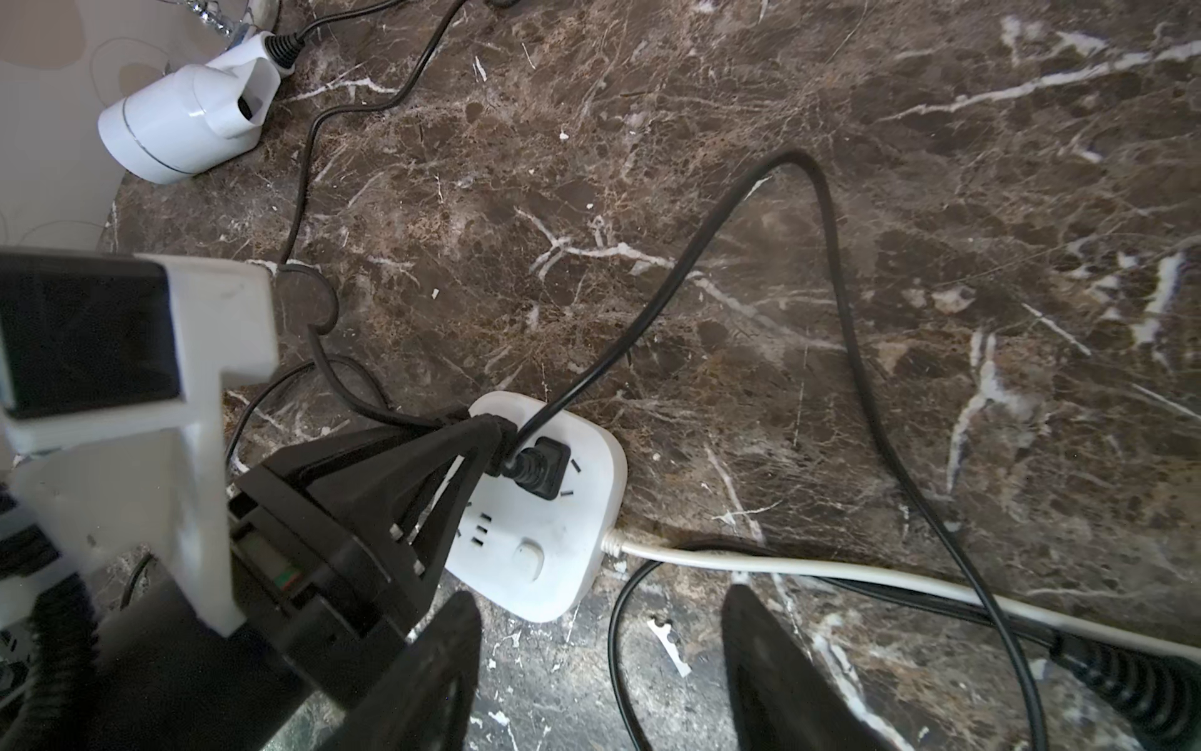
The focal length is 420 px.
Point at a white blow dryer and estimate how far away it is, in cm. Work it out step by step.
Position in the image: (181, 126)
Endpoints: (113, 155), (281, 78)
Size in the image = sqrt((281 - 113)^2 + (155 - 78)^2) = 185 px
Real size ≈ 16.5 cm
Depth = focal length * real size / size in the image = 420 * 16.5 / 185 = 37.5 cm
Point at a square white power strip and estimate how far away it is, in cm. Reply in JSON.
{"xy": [527, 554], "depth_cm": 21.4}
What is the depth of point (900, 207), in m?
0.21
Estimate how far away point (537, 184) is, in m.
0.29
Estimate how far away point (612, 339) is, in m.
0.25
